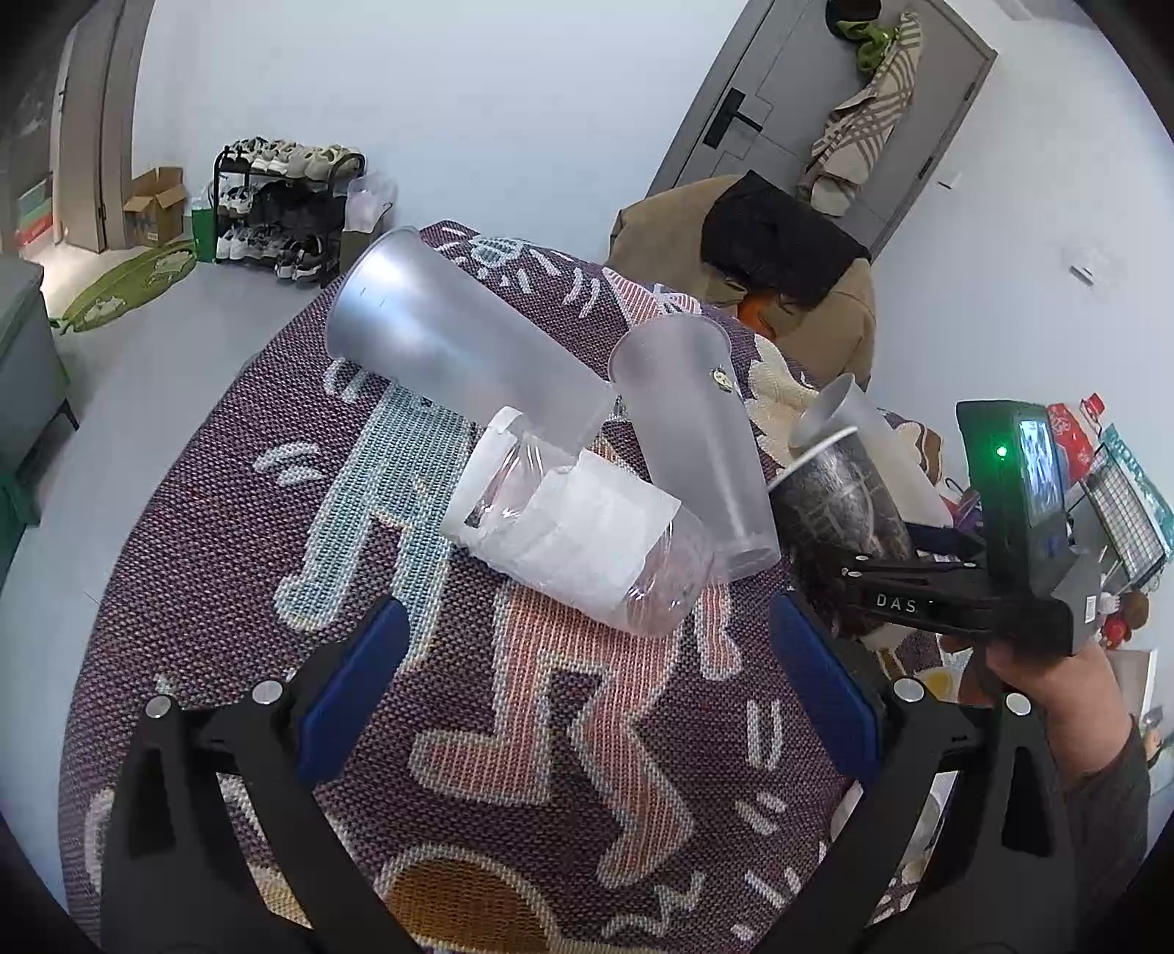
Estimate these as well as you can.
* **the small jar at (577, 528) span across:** 5.7 cm
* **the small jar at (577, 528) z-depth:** 16.5 cm
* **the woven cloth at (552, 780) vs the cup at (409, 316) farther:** the cup
